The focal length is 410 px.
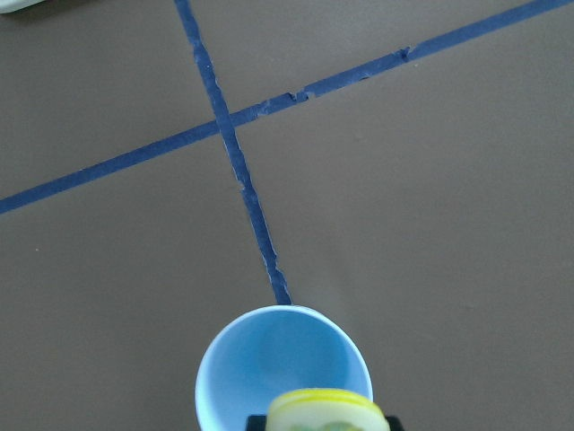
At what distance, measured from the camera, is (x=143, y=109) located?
28.7 cm

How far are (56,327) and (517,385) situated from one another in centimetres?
29.7

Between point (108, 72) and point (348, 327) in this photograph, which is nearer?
point (348, 327)

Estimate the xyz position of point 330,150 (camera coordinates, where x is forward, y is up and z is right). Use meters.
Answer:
(0.272, 0.042, 0.028)

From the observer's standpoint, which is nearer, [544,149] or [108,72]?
[544,149]

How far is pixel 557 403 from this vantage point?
24.7 cm

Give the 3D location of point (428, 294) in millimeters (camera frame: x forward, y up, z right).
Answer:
(259, -50, 87)

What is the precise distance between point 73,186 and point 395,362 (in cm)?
24.3

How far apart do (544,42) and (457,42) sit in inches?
2.16

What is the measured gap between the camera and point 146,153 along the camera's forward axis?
0.930 feet

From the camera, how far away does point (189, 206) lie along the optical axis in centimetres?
27.7

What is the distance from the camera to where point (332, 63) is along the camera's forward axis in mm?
278

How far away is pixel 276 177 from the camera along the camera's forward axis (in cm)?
27.4

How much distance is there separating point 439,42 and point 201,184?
183mm

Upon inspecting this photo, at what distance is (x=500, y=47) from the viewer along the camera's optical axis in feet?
0.883

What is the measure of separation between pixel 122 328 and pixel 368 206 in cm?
18.0

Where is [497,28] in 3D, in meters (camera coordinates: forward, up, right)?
(0.270, 0.121, 0.137)

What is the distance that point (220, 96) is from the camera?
11.12 inches

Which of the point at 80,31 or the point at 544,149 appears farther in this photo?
the point at 80,31

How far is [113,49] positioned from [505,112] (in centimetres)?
26.9

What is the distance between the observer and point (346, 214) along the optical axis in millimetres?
268
